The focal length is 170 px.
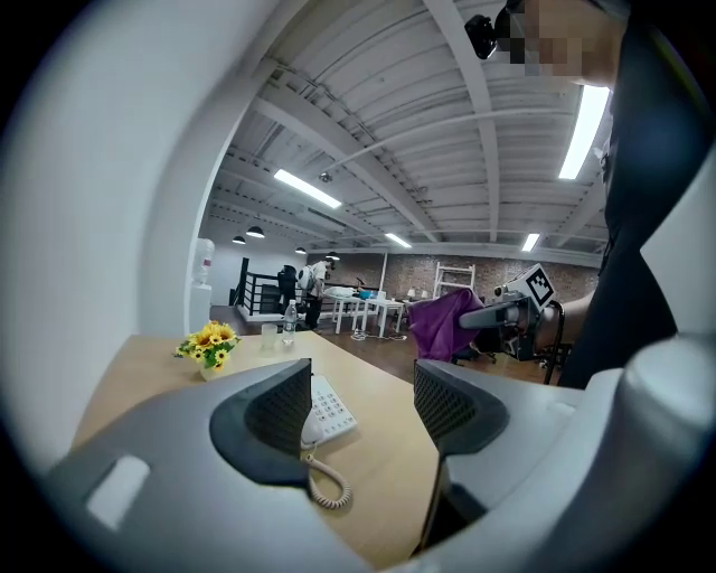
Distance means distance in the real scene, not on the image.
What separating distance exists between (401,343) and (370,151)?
3664mm

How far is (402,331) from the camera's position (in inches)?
177.14

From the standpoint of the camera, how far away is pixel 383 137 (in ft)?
5.769

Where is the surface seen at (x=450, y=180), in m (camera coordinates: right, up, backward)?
(1.465, 1.633, -2.274)

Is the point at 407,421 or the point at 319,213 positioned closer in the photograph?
the point at 407,421

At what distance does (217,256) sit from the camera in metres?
4.617

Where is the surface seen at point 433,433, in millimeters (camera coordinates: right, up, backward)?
(35, -71, -60)

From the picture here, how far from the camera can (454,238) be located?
4.640 m

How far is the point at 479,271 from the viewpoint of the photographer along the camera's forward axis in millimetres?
4234

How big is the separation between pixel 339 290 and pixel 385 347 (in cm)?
161.6

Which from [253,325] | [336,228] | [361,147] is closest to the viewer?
[361,147]

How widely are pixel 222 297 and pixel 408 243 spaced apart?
632.4 cm

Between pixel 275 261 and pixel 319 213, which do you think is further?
pixel 275 261

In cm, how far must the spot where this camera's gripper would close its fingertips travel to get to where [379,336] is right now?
388.8

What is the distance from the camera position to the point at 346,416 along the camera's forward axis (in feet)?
1.194

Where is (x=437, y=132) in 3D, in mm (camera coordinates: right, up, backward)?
(918, 1740, -1465)

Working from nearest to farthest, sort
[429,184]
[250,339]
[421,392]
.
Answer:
[421,392], [250,339], [429,184]

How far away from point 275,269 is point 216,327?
597.9 cm

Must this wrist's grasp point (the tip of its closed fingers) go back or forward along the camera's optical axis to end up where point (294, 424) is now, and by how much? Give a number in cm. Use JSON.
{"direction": "back", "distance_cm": 4.1}

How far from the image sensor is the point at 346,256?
6.661m

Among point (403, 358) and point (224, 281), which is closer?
point (403, 358)

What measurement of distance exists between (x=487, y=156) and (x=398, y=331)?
4184 mm

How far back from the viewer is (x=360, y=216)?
4.647 m

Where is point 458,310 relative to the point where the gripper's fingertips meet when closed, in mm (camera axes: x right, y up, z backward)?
(145, 10, -127)

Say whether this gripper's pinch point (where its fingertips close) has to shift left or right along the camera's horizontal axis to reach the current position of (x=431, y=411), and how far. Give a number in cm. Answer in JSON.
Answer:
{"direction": "right", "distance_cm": 2.7}

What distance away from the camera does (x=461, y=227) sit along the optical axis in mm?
3825

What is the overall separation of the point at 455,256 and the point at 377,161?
3.779 meters
